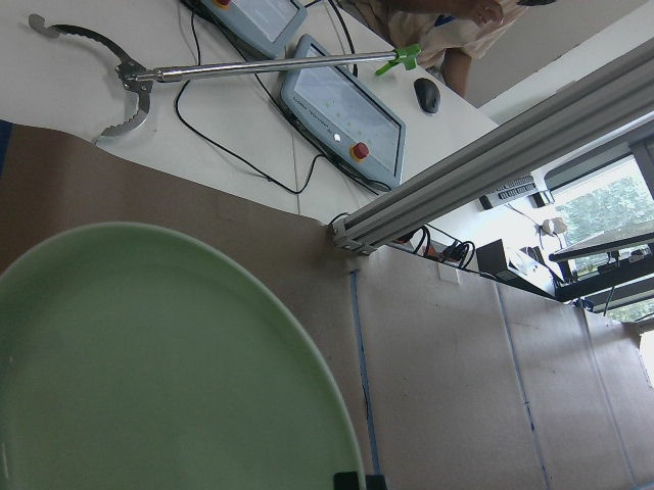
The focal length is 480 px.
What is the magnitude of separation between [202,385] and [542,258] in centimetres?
128.2

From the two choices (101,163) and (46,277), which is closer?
(46,277)

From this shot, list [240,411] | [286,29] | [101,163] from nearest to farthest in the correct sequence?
[240,411] → [101,163] → [286,29]

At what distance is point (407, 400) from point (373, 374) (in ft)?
0.214

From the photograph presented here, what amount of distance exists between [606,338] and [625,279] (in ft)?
0.552

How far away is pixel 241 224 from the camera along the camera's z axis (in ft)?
1.756

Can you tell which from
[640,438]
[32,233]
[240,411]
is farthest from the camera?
[640,438]

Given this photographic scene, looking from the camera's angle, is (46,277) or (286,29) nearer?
(46,277)

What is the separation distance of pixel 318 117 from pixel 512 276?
606mm

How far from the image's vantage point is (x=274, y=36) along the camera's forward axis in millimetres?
856

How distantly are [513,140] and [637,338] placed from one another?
1305mm

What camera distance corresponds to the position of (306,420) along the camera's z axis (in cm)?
20.6

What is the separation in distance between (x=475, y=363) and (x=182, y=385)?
2.110ft

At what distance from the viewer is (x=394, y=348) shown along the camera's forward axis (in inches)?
25.05

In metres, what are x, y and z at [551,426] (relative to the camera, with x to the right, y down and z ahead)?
(0.405, 0.324, 0.860)

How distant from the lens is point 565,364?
1.006 meters

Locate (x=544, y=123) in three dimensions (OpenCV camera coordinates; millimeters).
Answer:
(197, -114, 433)

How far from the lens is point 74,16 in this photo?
61.4 centimetres

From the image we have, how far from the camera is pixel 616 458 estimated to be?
1.007m

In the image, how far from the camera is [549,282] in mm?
1256

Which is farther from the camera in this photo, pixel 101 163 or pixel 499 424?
pixel 499 424

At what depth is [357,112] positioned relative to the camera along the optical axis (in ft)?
3.178

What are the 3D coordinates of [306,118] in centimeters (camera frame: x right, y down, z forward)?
(-3.8, -22.7, 83.6)
